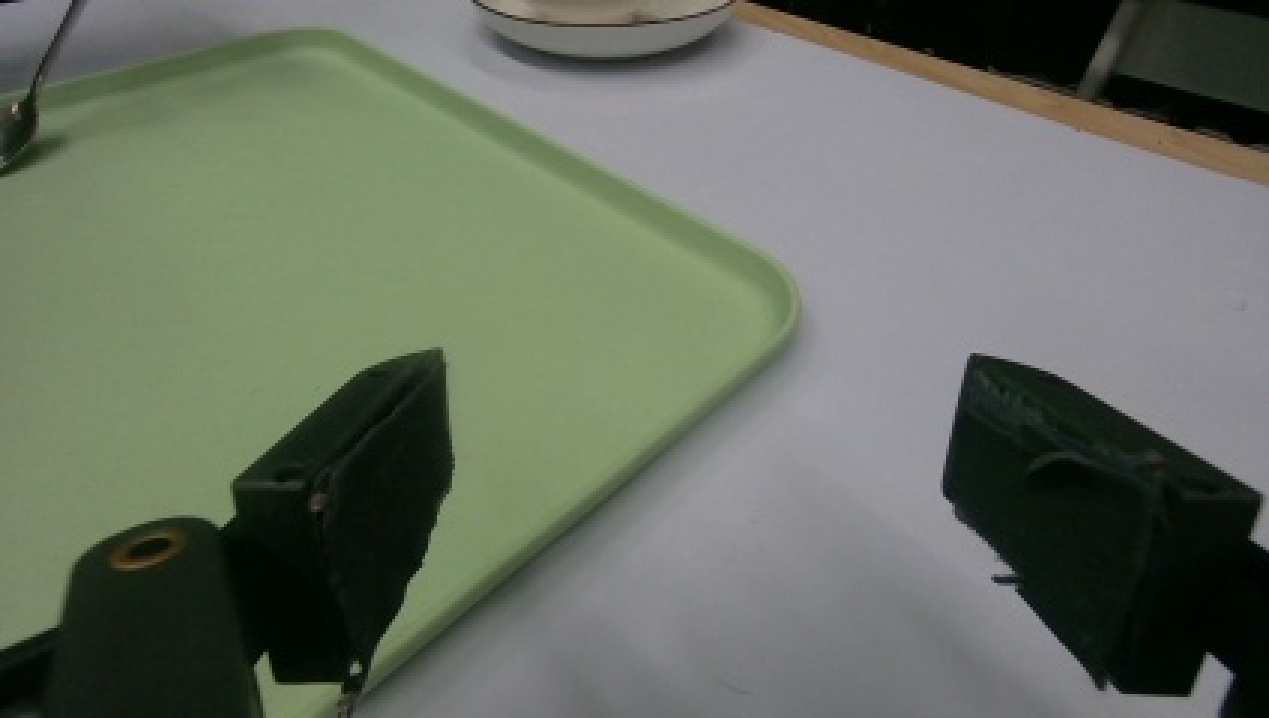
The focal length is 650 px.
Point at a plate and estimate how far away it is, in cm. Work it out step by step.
Pixel: (576, 37)
Opposite edges: (495, 29), (710, 29)
Size in the image = 710 - 495 = 215 px
Actual size ≈ 12.8 cm
Depth = focal length · actual size / size in the image = 650 · 12.8 / 215 = 38.7 cm
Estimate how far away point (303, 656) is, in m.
0.071
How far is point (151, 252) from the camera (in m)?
0.256
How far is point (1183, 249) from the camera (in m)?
0.265
